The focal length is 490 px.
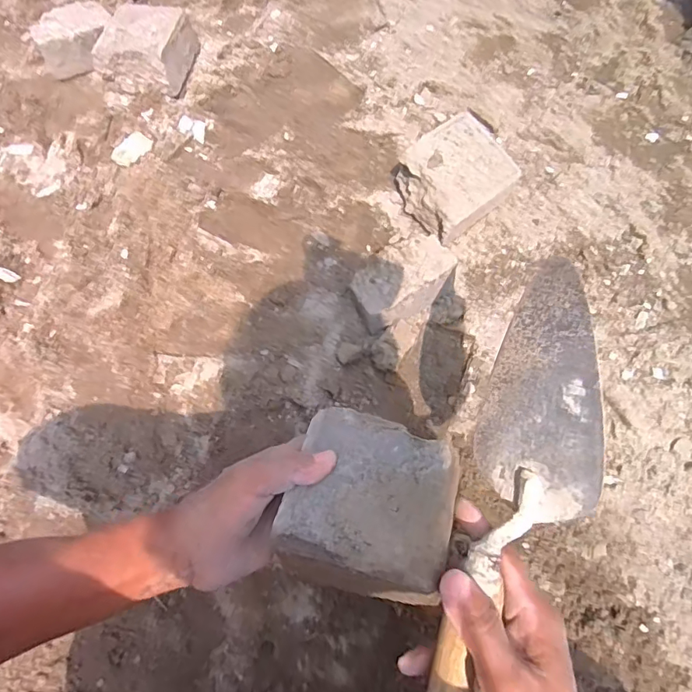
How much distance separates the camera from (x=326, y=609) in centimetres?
46.5

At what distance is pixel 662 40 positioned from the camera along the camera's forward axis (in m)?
0.634

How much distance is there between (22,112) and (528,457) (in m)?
0.794

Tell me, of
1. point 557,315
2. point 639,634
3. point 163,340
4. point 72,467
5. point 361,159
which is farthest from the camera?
point 361,159

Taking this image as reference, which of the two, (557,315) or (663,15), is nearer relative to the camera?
(557,315)

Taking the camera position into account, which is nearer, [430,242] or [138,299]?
[430,242]

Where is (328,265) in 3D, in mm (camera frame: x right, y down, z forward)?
(-22, -99, 599)

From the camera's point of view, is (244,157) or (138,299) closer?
(138,299)

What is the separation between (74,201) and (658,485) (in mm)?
748

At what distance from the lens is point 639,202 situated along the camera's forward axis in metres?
0.574

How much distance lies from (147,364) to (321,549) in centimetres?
35.3

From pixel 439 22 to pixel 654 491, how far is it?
648 millimetres

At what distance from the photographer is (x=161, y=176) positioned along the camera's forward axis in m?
0.648

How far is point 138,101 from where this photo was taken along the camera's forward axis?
0.688 meters

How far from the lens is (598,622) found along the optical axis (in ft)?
1.407

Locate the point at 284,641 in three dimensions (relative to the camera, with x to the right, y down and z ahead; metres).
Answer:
(-0.058, 0.278, 0.462)

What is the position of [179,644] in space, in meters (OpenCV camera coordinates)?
(-0.158, 0.283, 0.466)

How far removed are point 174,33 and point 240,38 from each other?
100mm

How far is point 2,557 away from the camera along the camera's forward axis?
10.57 inches

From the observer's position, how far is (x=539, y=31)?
66.7 centimetres

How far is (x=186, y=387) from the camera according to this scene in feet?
1.803

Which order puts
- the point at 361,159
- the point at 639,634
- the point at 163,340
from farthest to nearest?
the point at 361,159 → the point at 163,340 → the point at 639,634

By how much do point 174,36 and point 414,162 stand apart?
38.8 centimetres
